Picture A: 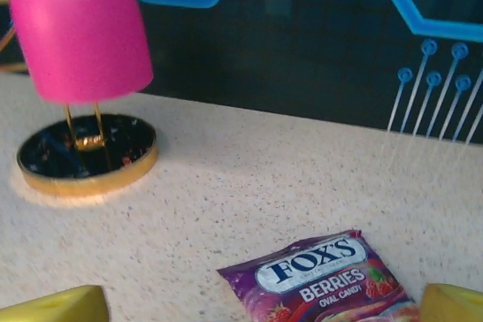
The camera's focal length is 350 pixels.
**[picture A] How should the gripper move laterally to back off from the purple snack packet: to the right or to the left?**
left

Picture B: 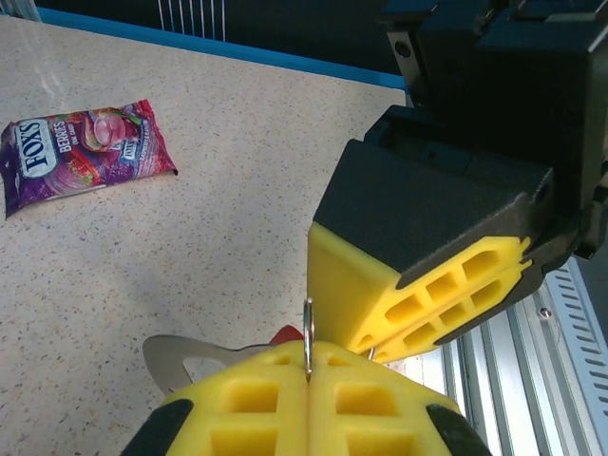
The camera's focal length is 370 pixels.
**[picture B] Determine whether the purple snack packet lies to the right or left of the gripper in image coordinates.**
left

